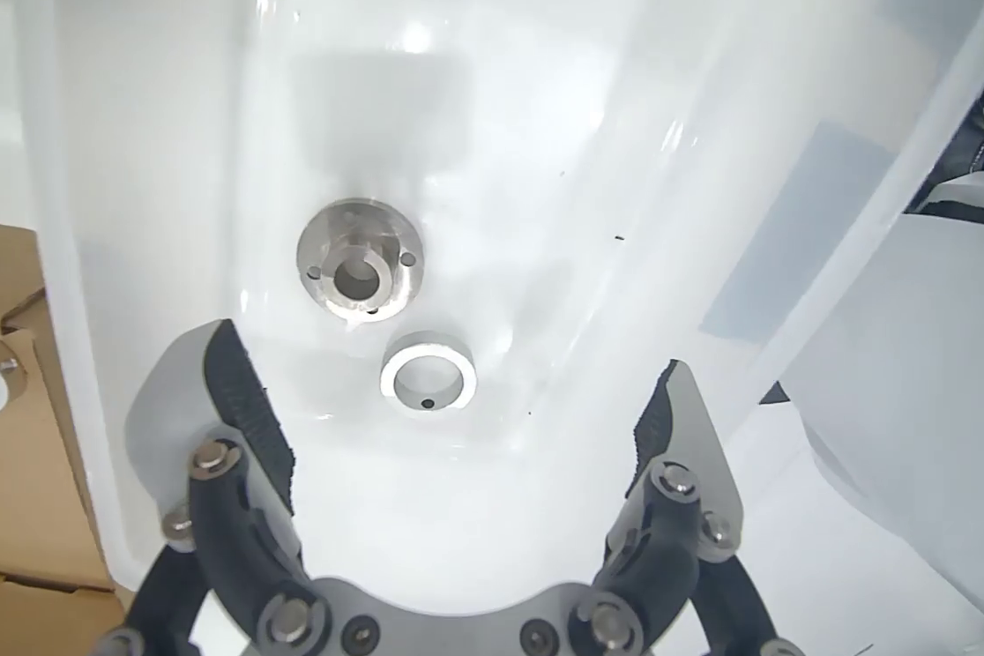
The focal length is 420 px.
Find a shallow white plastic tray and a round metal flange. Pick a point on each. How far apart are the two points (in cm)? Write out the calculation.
Shallow white plastic tray: at (649, 115), depth ≈ 17.1 cm
Round metal flange: at (359, 251), depth ≈ 16.7 cm
Gap in the image plane ≈ 13.2 cm
Depth gap = 17.1 − 16.7 = 0.4 cm
Total distance = √(gap in the image plane² + depth gap²) = √(13.2² + 0.4²) = 13.2 cm
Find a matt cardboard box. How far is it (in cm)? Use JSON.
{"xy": [6, 588], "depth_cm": 29.5}
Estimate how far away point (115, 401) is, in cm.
22.4
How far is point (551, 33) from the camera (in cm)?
15.4
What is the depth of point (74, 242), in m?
0.180
